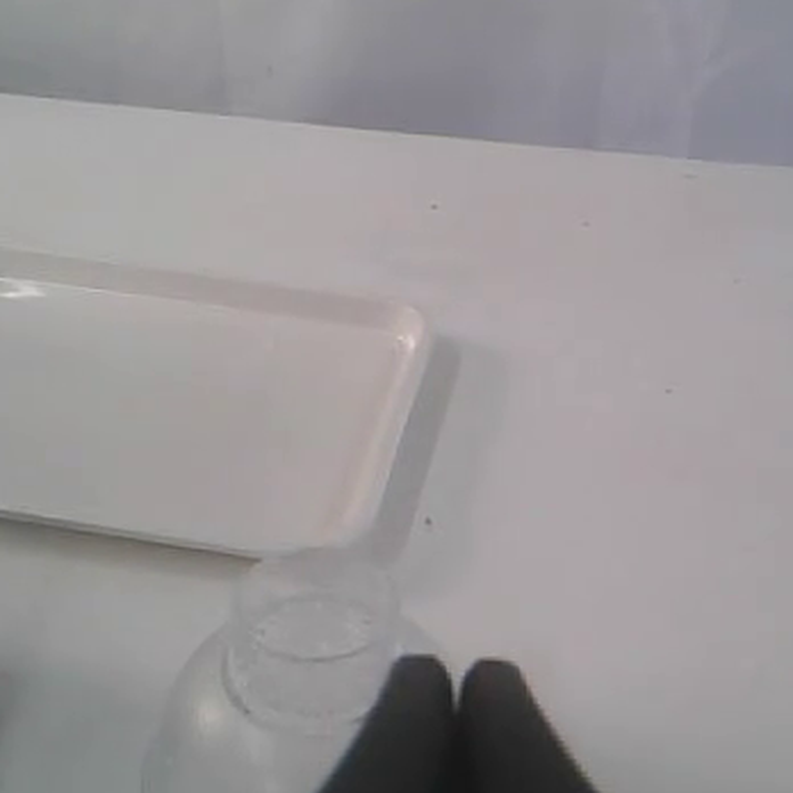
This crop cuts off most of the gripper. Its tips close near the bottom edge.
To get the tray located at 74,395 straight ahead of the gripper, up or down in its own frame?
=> You'd move down.
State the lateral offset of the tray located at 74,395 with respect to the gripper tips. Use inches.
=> Maybe 5.9 inches to the left.
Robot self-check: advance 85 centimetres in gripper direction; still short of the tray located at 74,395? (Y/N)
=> N
